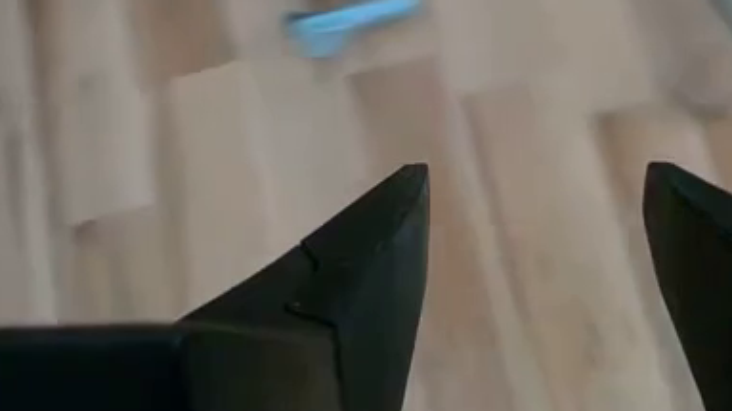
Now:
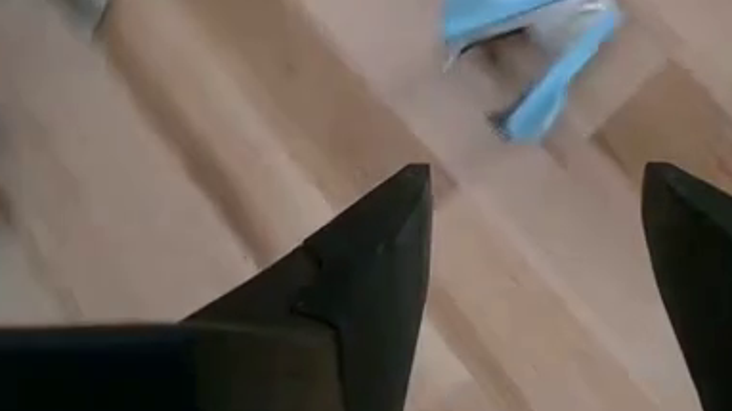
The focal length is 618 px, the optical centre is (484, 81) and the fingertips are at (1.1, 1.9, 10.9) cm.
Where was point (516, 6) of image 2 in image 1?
out of view
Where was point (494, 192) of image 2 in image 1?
[257, 75]
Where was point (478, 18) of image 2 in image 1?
out of view
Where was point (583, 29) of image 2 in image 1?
out of view
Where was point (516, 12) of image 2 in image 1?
out of view
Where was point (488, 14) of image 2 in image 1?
out of view
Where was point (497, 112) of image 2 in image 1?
[294, 13]
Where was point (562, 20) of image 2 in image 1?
out of view
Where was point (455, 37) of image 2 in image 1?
out of view
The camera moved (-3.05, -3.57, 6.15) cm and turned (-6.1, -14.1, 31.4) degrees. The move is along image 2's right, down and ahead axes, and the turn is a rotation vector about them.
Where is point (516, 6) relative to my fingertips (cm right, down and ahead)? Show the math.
Match in image 1: out of view, so can't triangulate
Depth ~ 19.6 cm
Right of the camera = (x - centre x) * depth / focal length = (516 - 484) * 19.6 / 618 = 1.0 cm
Down from the camera = (y - centre y) * depth / focal length = (6 - 81) * 19.6 / 618 = -2.4 cm
From the fingertips = (right, down, depth) - fingertips = (1.0, -2.4, 19.6) - (1.1, 1.9, 10.9) = (-0.1, -4.3, 8.7) cm
Between the fingers? no
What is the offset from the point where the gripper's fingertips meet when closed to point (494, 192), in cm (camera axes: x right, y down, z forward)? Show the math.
Match in image 1: (257, 75)
Lens distortion: small
With the camera's turn undone = (257, 75) rotated by (6.1, 14.1, -31.4) degrees = (423, 87)
Disparity in y = 87 - 192 = -105 px
Pixels from centre = 87 - 81 = 6 px
Depth = (focal length * move down - pixels from centre * move ahead) / disparity = (618 * (-3.57) - 6 * 6.15) / (-105) = (-2206.26 - 36.9) / (-105) = -2243.16 / (-105) = 21.4 cm
Right of the camera = (x - centre x) * depth / focal length = (494 - 484) * 21.4 / 618 = 0.3 cm
Down from the camera = (y - centre y) * depth / focal length = (192 - 81) * 21.4 / 618 = 3.8 cm
From the fingertips = (right, down, depth) - fingertips = (0.3, 3.8, 21.4) - (1.1, 1.9, 10.9) = (-0.8, 1.9, 10.5) cm
Between the fingers? no
